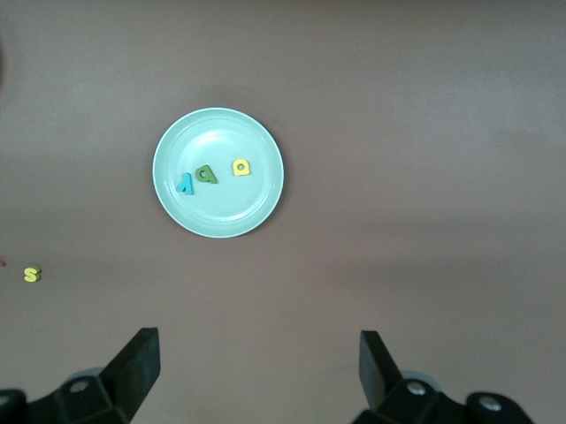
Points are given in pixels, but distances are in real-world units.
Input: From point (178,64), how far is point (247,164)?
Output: 18 cm
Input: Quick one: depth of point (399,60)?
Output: 52 cm
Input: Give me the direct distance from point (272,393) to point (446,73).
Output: 62 cm
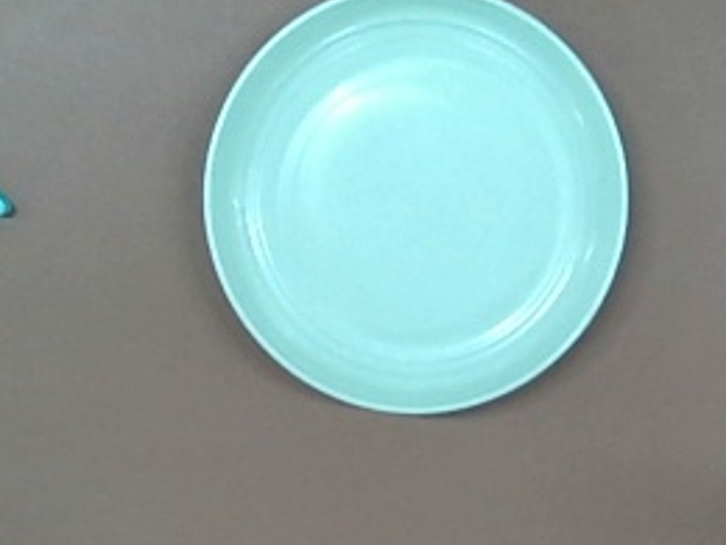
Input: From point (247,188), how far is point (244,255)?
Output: 3 cm
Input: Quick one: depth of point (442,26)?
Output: 52 cm
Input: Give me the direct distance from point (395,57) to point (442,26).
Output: 3 cm
